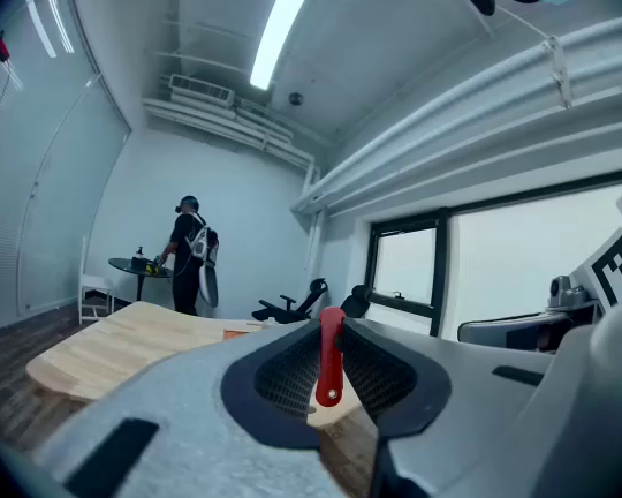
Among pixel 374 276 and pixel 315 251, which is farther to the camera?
pixel 315 251

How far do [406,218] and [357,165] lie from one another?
2.633 feet

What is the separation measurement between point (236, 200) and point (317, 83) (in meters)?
1.935

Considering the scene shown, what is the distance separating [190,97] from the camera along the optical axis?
5.083 feet

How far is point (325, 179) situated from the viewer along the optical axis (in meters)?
1.714

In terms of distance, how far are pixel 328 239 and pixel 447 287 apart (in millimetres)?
1640

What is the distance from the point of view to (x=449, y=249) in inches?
47.17

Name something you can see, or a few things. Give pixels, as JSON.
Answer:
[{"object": "thin red strip", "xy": [328, 360]}]

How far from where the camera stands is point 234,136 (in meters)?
2.114

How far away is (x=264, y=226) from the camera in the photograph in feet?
8.448

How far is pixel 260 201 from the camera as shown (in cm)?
256.1

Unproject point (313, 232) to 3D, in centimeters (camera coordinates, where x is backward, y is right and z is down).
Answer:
(-250.3, 4.1, -24.0)

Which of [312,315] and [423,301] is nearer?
[423,301]

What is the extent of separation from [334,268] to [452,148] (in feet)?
5.769

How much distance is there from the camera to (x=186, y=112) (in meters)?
1.652

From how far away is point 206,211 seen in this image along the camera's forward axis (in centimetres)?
220.8

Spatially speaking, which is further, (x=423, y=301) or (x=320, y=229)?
(x=320, y=229)

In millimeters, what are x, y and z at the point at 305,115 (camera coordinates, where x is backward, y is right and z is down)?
(-2226, -109, -2018)
